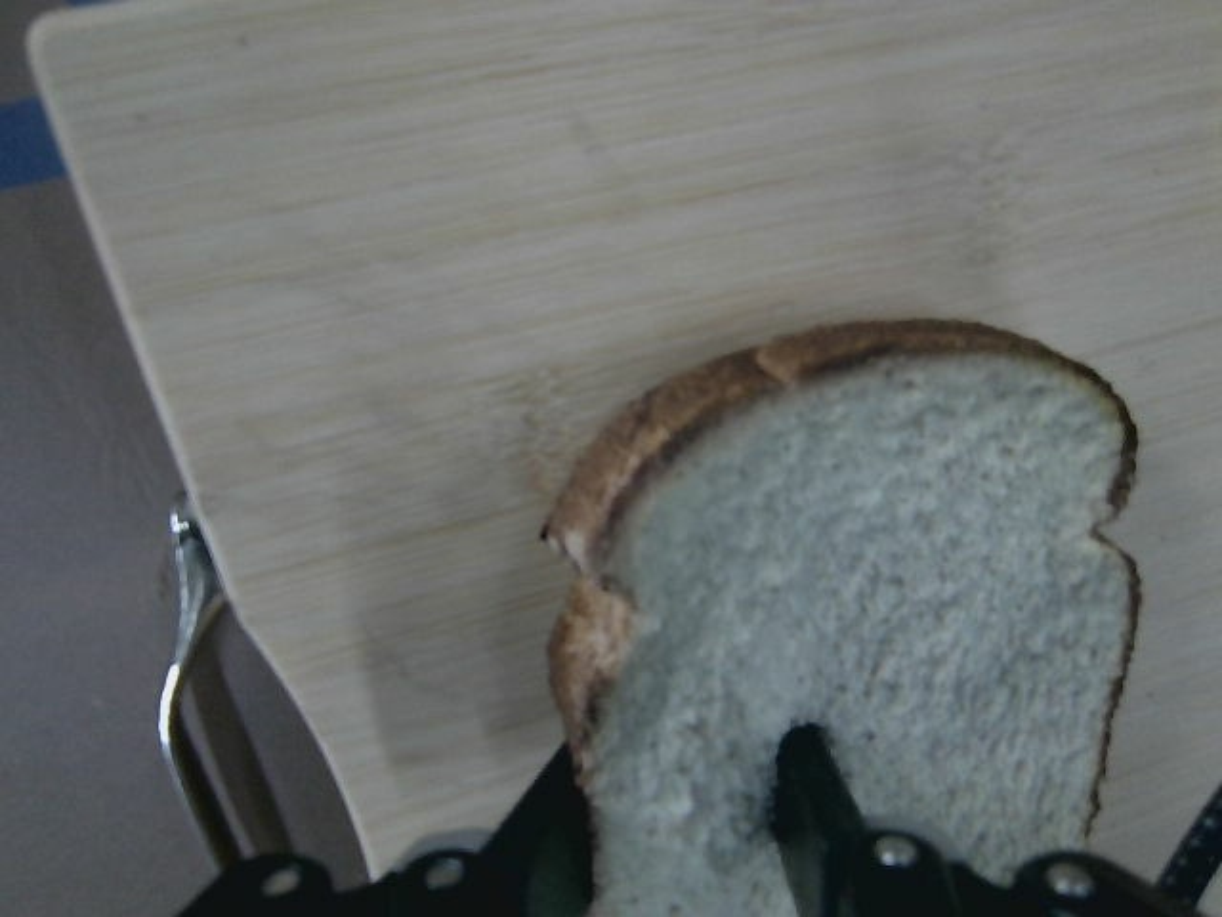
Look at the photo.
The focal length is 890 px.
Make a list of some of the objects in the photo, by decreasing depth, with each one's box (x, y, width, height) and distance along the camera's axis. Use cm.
- metal handle: [158, 497, 132, 370], 13.2 cm
- wooden cutting board: [32, 0, 1190, 873], 11.3 cm

